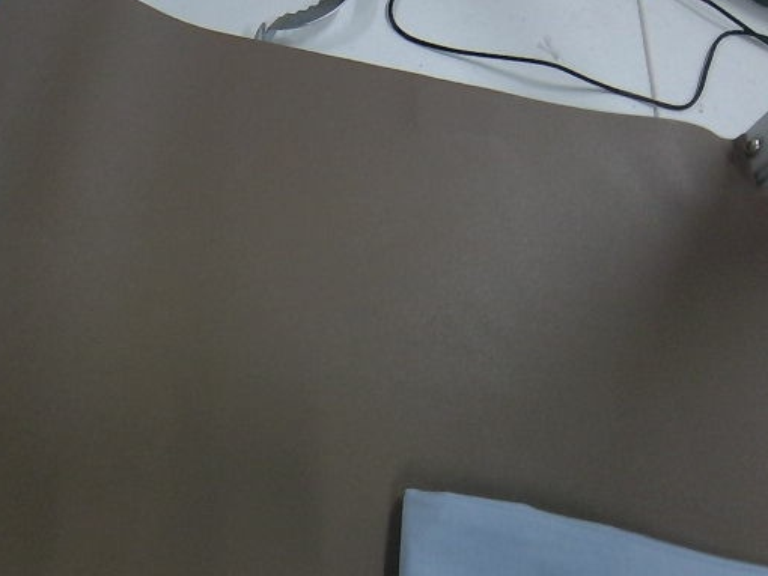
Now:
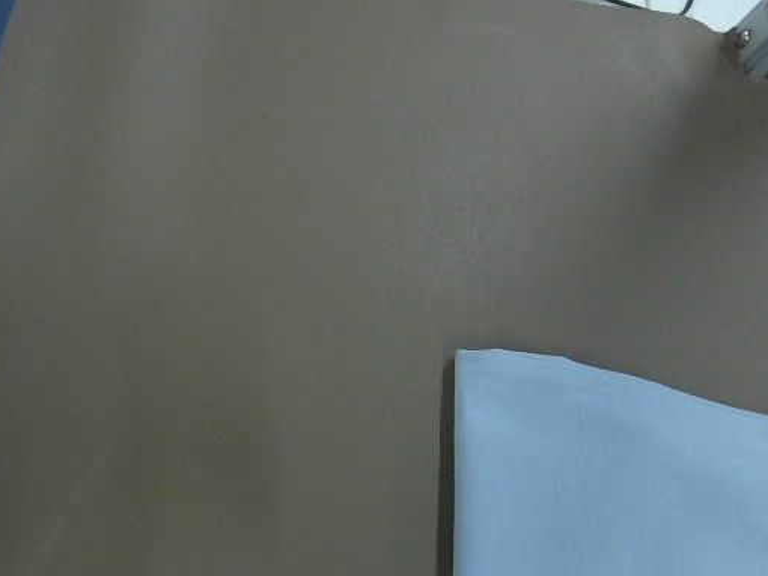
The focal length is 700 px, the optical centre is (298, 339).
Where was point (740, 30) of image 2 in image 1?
[749, 138]
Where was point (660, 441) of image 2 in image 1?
out of view
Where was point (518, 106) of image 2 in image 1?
[498, 218]
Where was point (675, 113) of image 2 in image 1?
[673, 228]
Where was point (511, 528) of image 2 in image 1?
out of view
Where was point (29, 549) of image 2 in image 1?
out of view
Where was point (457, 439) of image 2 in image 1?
out of view
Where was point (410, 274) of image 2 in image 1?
[363, 403]
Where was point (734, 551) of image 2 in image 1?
out of view
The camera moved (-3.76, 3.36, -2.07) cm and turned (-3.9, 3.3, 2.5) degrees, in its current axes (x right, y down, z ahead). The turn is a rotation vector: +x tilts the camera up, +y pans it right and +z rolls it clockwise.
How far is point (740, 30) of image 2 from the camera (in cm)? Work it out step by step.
In image 1: (749, 138)
Lens distortion: small
Without the rotation = (749, 138) rotated by (3.9, -3.3, -2.5) degrees = (693, 75)
Parallax in x = 693 − 740 = -47 px
Pixels from centre = 693 − 298 = 395 px
Depth = (focal length × move right − pixels from centre × move ahead) ÷ parallax = (700 × (-3.76) − 395 × (-2.07)) ÷ (-47) = (-2632 − (-817.65)) ÷ (-47) = -1814.35 ÷ (-47) = 38.6 cm
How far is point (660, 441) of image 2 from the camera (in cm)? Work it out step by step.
In image 1: out of view, so can't triangulate
Estimated depth ≈ 29.0 cm
